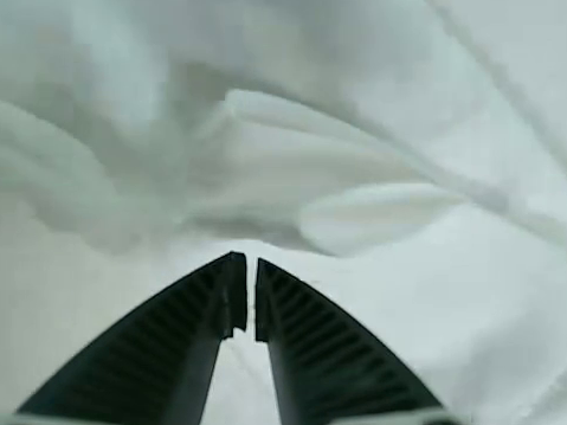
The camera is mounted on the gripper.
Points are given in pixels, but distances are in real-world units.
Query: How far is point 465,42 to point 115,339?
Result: Roughly 0.115m
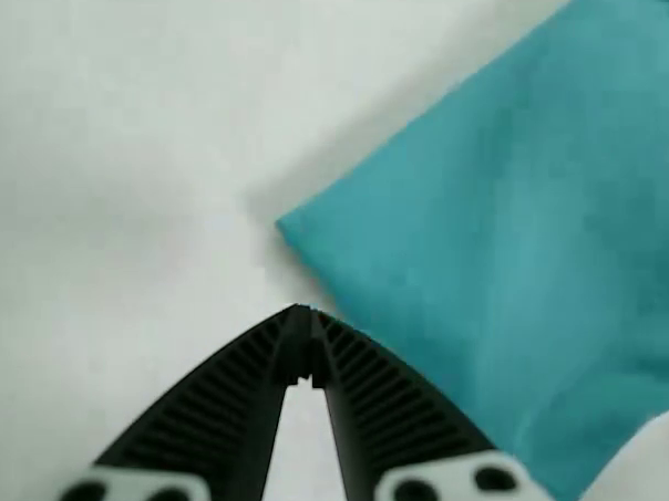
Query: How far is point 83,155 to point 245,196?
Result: Roughly 0.064m
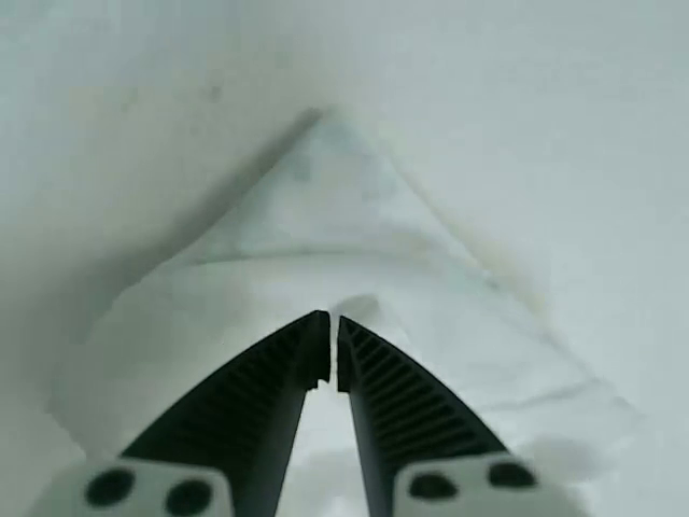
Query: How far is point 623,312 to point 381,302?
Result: Roughly 0.110m
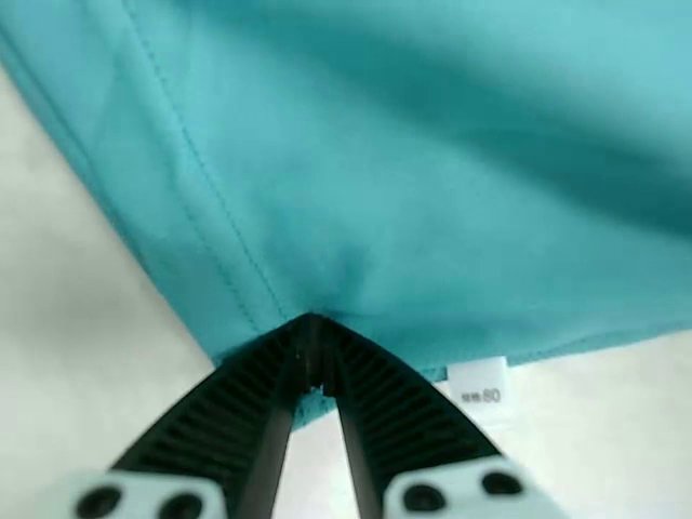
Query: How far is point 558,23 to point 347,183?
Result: Roughly 0.055m
